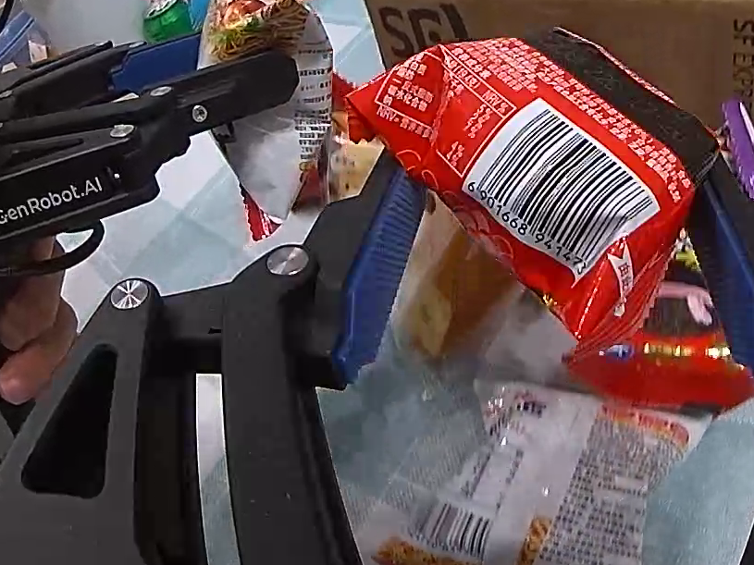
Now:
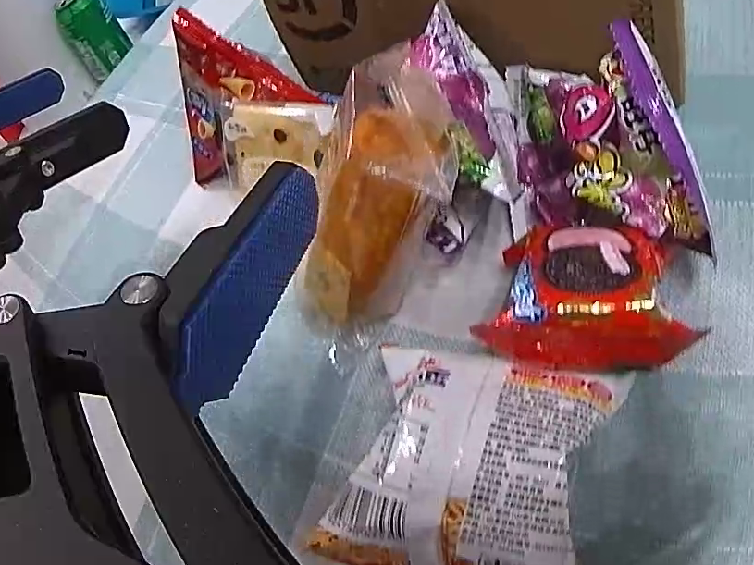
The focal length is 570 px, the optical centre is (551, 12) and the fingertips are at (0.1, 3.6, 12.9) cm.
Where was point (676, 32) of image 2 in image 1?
out of view
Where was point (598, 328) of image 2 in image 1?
[678, 368]
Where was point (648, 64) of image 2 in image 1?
[752, 143]
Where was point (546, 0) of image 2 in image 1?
[660, 75]
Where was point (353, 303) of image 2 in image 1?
[451, 337]
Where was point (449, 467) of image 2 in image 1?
[538, 489]
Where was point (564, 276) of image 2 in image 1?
[653, 321]
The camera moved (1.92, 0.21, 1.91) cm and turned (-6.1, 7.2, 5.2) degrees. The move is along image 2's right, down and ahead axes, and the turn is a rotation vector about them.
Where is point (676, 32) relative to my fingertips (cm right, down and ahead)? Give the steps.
Same point in image 1: out of view, so can't triangulate
Estimated depth ≈ 22.5 cm
Right of the camera = (x − centre x) × depth ÷ focal length = (676 − 551) × 22.5 ÷ 570 = 4.9 cm
Down from the camera = (y − centre y) × depth ÷ focal length = (32 − 12) × 22.5 ÷ 570 = 0.8 cm
From the fingertips = (right, down, depth) − fingertips = (4.9, 0.8, 22.5) − (0.1, 3.6, 12.9) = (4.8, -2.8, 9.6) cm
Would the fingertips close on that exact spot? no
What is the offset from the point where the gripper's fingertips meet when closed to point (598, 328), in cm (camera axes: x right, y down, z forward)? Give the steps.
Same point in image 1: (678, 368)
Lens distortion: too large to triangulate
Estimated depth ≈ 14.4 cm
Right of the camera ≈ 1.3 cm
Down from the camera ≈ 9.0 cm
From the fingertips = (right, down, depth) − fingertips = (1.3, 9.0, 14.4) − (0.1, 3.6, 12.9) = (1.2, 5.4, 1.5) cm
Would the fingertips close on that exact spot? no
